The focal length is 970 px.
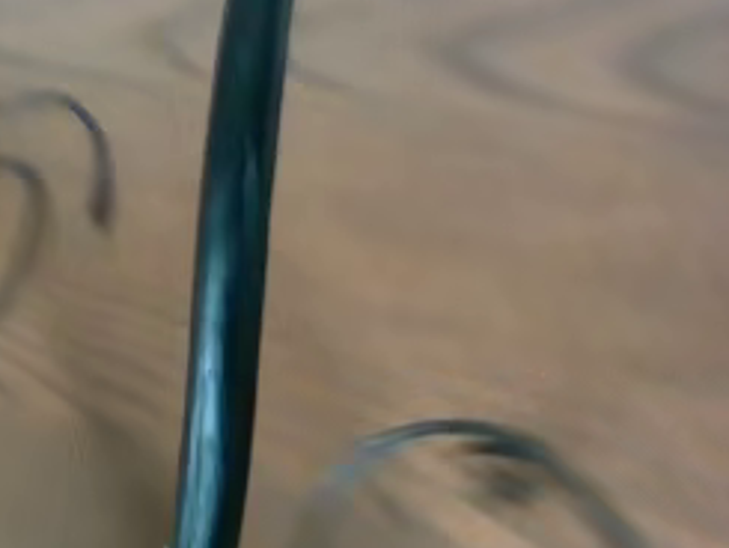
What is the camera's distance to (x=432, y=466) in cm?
44.4

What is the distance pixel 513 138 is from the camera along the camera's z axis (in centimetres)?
50.3

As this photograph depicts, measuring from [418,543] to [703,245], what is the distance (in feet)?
0.578

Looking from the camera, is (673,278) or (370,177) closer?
(673,278)

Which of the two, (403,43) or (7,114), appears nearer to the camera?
(403,43)

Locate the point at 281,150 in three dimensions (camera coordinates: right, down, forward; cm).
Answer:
(-4.8, -6.8, 54.5)

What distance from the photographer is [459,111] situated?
0.519 metres

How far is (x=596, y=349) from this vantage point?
1.461 ft

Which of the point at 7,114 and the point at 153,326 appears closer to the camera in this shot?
the point at 153,326

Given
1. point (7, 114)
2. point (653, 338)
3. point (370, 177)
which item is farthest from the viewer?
point (7, 114)

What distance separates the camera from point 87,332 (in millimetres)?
536

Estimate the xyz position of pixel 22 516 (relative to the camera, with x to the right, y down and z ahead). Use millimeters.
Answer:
(-185, 132, 497)

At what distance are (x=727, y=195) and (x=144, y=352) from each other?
288 mm

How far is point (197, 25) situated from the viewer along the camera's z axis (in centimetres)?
60.9

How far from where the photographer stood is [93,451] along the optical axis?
1.641 feet

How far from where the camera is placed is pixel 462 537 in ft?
1.399

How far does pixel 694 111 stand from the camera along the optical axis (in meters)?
0.479

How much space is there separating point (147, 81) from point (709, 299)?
0.347 m

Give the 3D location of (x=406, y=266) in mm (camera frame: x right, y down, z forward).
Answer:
(18, -3, 491)

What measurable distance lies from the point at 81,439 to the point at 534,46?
311 millimetres

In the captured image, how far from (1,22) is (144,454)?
0.367 m

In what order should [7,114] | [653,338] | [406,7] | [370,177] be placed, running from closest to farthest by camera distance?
[653,338] < [370,177] < [406,7] < [7,114]

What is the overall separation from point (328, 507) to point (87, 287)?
7.98 inches
